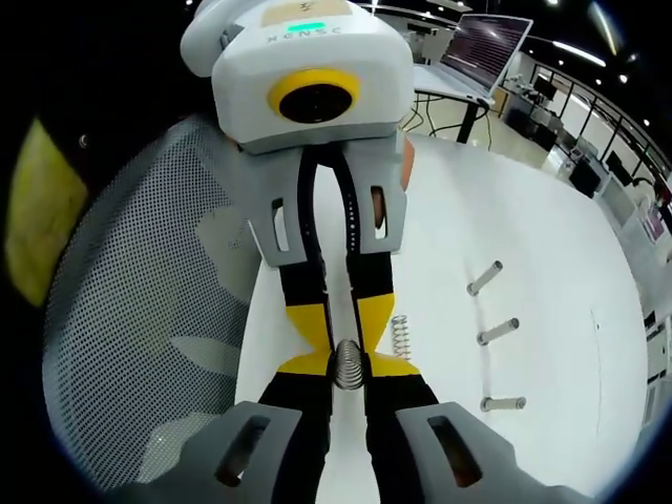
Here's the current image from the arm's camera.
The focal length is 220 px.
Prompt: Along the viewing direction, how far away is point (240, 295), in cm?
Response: 24.3

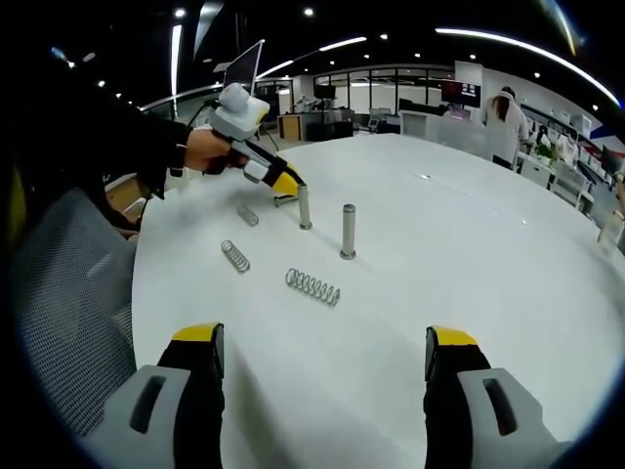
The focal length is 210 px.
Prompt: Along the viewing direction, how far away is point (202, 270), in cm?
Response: 21.2

